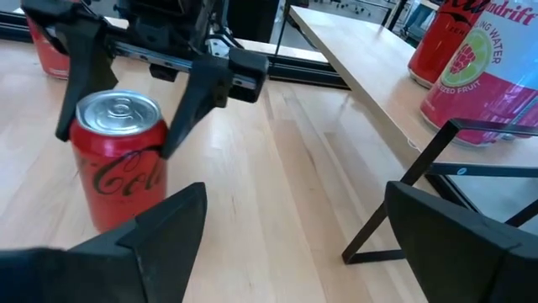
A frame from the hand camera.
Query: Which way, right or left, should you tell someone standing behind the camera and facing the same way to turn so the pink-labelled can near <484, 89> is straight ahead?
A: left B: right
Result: B
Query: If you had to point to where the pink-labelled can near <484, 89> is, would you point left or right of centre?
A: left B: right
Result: B
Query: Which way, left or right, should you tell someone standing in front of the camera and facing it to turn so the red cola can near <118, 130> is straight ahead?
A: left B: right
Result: B
